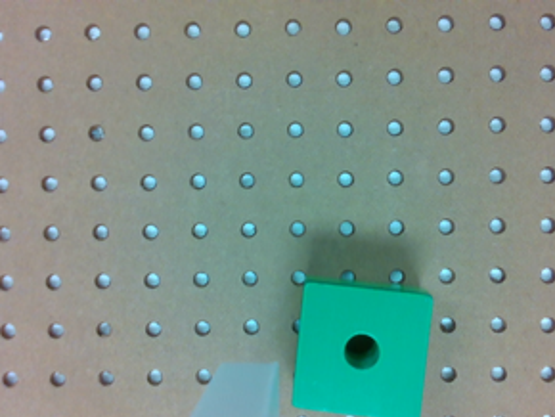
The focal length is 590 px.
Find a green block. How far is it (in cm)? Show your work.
Pixel: (364, 333)
Edges: (355, 413), (369, 286)
Span in pixels = sqrt((369 - 355)**2 + (413 - 286)**2) = 128 px
Actual span ~ 6.0 cm
Depth = focal length * actual span / span in pixels = 590 * 6.0 / 128 = 27.7 cm
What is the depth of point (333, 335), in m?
0.271
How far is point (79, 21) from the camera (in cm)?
29.8
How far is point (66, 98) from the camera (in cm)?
30.0
